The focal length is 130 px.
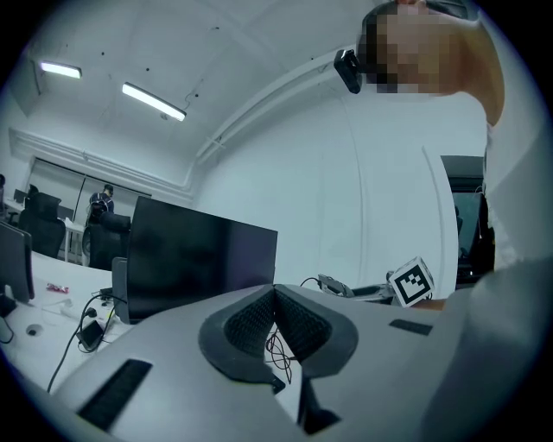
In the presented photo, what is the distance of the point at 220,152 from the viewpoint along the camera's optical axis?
8.859 feet

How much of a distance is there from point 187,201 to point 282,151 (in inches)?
110.35

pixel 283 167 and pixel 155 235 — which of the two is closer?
pixel 155 235

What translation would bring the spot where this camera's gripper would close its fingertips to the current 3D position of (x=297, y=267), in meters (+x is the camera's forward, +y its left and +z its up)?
(0.891, -0.178, -0.310)

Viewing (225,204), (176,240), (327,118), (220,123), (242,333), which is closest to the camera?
(242,333)

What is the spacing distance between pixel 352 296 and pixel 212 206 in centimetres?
245.3

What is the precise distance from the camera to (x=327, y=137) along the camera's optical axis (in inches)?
41.65

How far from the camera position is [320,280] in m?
0.294

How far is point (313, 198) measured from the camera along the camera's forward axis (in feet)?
3.416

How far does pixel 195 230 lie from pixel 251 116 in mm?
1928

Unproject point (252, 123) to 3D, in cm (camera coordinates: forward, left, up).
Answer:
(203.0, 39.5, 181.3)

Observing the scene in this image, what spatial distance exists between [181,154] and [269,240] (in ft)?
10.712

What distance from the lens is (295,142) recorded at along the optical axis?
51.77 inches

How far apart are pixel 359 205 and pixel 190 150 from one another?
3574 millimetres

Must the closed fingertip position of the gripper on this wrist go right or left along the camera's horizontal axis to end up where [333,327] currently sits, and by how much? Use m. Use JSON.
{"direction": "right", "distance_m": 0.021}

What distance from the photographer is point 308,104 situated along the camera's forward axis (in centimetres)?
132.0

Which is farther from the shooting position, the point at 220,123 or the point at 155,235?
the point at 220,123

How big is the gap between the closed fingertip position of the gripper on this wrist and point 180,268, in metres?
0.378

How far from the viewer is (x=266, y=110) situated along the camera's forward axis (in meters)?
1.419

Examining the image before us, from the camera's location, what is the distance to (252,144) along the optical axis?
191.5 centimetres

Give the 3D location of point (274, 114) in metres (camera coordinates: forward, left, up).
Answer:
(1.761, 0.001, 1.750)

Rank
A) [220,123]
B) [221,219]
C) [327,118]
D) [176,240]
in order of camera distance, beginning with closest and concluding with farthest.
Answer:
1. [176,240]
2. [221,219]
3. [327,118]
4. [220,123]

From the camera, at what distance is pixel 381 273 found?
0.623m

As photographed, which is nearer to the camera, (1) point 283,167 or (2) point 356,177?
(2) point 356,177

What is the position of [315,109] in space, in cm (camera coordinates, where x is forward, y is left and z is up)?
(122.7, -49.3, 134.8)

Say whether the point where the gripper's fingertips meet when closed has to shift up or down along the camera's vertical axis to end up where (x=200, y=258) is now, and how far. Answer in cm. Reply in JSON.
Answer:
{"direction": "down", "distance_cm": 6.6}

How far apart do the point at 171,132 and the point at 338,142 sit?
3369 millimetres
